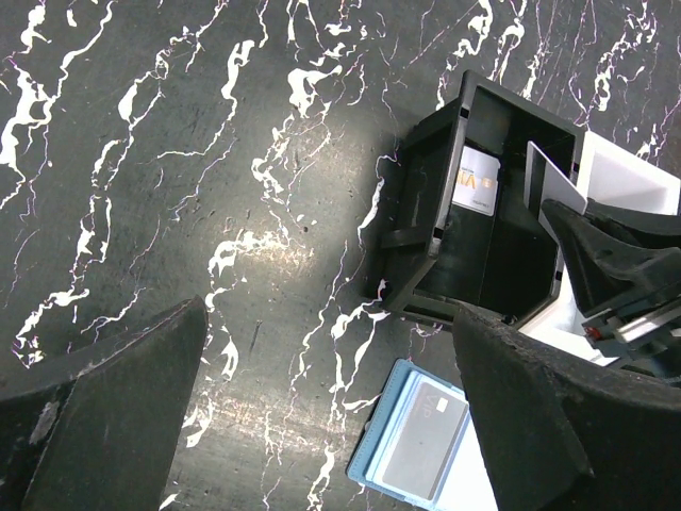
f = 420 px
- Which is nearer in depth, the silver-grey card seen at <425, 452> or the black-and-white tray seen at <420, 228>?
= black-and-white tray
- Could you tell me how far apart the black-and-white tray seen at <420, 228> and the silver-grey card seen at <425, 452> really are (mm)? Digits only.
= 190
- From where the camera stands, is point <197, 391> or point <459, 356> closer?
= point <459, 356>
- What's the z-distance of point <280, 349> from the camera (mm)? Digits only.
= 318
- Check the photo: how much farther is point <100, 332> than point <99, 413> (mm)? Digits only.
= 194
